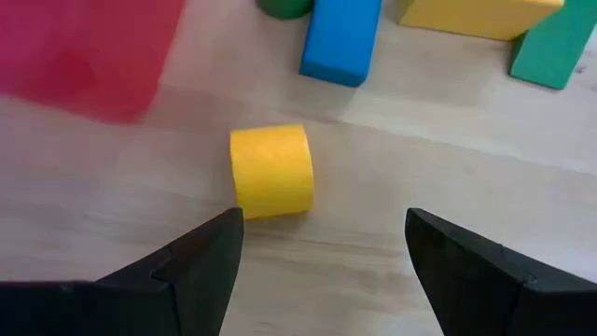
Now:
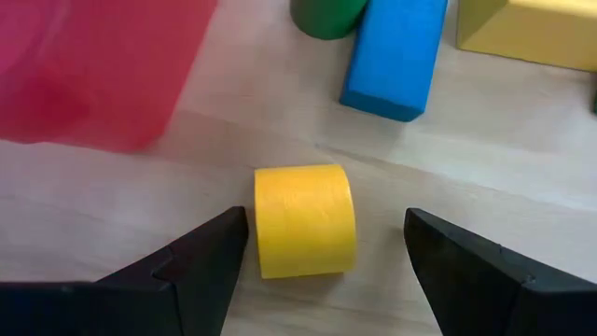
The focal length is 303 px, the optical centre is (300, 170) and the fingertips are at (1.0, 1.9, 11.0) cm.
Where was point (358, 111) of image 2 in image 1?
[314, 79]
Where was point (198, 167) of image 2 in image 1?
[182, 132]
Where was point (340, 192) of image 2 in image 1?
[300, 147]
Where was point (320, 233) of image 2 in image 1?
[286, 181]
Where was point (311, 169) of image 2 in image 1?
[275, 128]
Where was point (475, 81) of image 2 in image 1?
[413, 51]
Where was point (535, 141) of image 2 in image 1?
[463, 99]
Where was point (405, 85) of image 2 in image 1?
[351, 55]
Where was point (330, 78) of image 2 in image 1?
[290, 53]
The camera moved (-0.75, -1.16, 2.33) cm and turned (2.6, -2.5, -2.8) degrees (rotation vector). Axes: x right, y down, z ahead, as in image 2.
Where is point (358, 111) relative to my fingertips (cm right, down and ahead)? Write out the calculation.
In image 1: (314, 79)
Lens distortion: small
Corrected for the turn = (314, 79) rotated by (-2.6, 2.5, 2.8) degrees = (331, 95)
Disparity in x = 331 - 358 = -27 px
Pixels from centre = 331 - 300 = 31 px
Depth = (focal length × move right - pixels from centre × move ahead) / disparity = (303 × (-0.75) - 31 × 2.33) / (-27) = (-227.25 - 72.23) / (-27) = -299.48 / (-27) = 11.1 cm
Right of the camera = (x - centre x) × depth / focal length = (358 - 300) × 11.1 / 303 = 2.1 cm
Down from the camera = (y - centre y) × depth / focal length = (111 - 170) × 11.1 / 303 = -2.2 cm
From the fingertips = (right, down, depth) - fingertips = (2.1, -2.2, 11.1) - (1.0, 1.9, 11.0) = (1.1, -4.1, 0.1) cm
Between the fingers? no
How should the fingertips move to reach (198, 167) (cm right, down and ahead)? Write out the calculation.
In image 1: (182, 132)
Lens distortion: small
Corrected for the turn = (182, 132) rotated by (-2.6, 2.5, 2.8) degrees = (199, 141)
Disparity in y = 141 - 167 = -26 px
Pixels from centre = 141 - 170 = -29 px
Depth = (focal length × move down - pixels from centre × move ahead) / disparity = (303 × (-1.16) - (-29) × 2.33) / (-26) = (-351.48 - (-67.57)) / (-26) = -283.91 / (-26) = 10.9 cm
Right of the camera = (x - centre x) × depth / focal length = (198 - 300) × 10.9 / 303 = -3.7 cm
Down from the camera = (y - centre y) × depth / focal length = (167 - 170) × 10.9 / 303 = -0.1 cm
From the fingertips = (right, down, depth) - fingertips = (-3.7, -0.1, 10.9) - (1.0, 1.9, 11.0) = (-4.7, -2.0, -0.1) cm
Between the fingers? no
